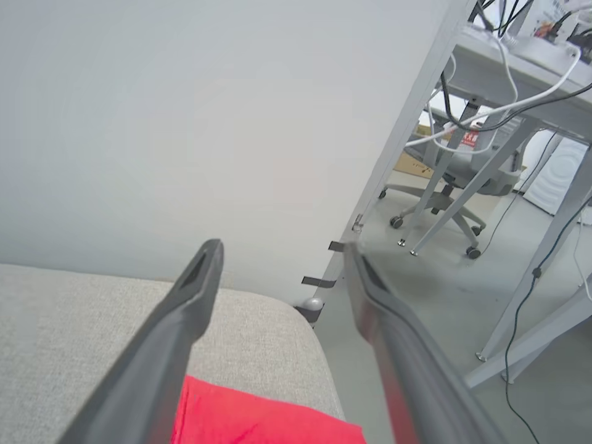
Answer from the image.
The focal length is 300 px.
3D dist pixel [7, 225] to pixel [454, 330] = 148.2 cm
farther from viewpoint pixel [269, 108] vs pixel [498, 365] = Pixel [498, 365]
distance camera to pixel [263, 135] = 44.9 cm
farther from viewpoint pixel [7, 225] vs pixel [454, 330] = Pixel [454, 330]
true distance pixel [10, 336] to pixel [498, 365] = 139.3 cm
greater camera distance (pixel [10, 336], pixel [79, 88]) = Pixel [79, 88]
